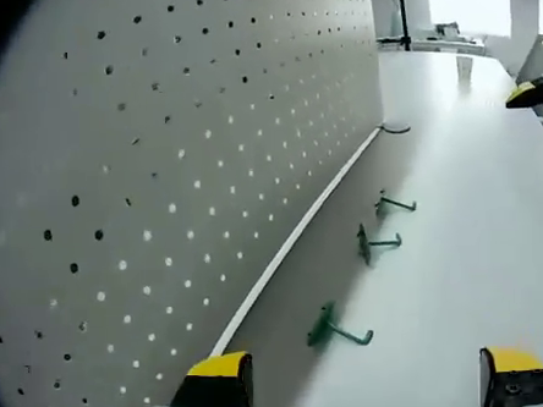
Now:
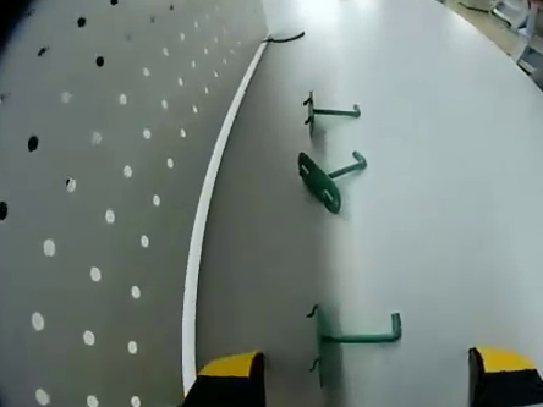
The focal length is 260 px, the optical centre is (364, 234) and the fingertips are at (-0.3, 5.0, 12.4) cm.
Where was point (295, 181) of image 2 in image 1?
[353, 240]
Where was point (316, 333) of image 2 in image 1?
[323, 320]
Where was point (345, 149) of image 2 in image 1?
[393, 230]
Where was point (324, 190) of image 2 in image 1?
[366, 249]
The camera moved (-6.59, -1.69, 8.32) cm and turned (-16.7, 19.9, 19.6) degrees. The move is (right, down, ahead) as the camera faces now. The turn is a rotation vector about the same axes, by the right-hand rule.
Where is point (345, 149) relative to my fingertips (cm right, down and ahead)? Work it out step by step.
Match in image 1: (393, 230)
Lens distortion: small
With the camera's turn undone = (393, 230) rotated by (16.7, -19.9, -19.6) degrees = (285, 157)
Parallax in x = 285 - 345 = -60 px
Pixels from centre = 285 - 364 = -79 px
Depth = (focal length · move right - pixels from centre · move ahead) / parallax = (260 · (-6.59) - (-79) · 8.32) / (-60) = (-1713.4 - (-657.28)) / (-60) = -1056.12 / (-60) = 17.6 cm
Right of the camera ≈ -1.3 cm
Down from the camera ≈ -5.9 cm
From the fingertips = (right, down, depth) - fingertips = (-1.3, -5.9, 17.6) - (-0.3, 5.0, 12.4) = (-1.0, -10.9, 5.2) cm
Between the fingers? no
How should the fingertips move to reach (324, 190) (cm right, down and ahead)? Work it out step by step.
Match in image 1: (366, 249)
Lens distortion: small
With the camera's turn undone = (366, 249) rotated by (16.7, -19.9, -19.6) degrees = (264, 186)
Parallax in x = 264 - 324 = -60 px
Pixels from centre = 264 - 364 = -100 px
Depth = (focal length · move right - pixels from centre · move ahead) / parallax = (260 · (-6.59) - (-100) · 8.32) / (-60) = (-1713.4 - (-832)) / (-60) = -881.4 / (-60) = 14.7 cm
Right of the camera = (x - centre x) · depth / focal length = (324 - 364) · 14.7 / 260 = -2.3 cm
Down from the camera = (y - centre y) · depth / focal length = (190 - 234) · 14.7 / 260 = -2.5 cm
From the fingertips = (right, down, depth) - fingertips = (-2.3, -2.5, 14.7) - (-0.3, 5.0, 12.4) = (-2.0, -7.5, 2.3) cm
Between the fingers? no
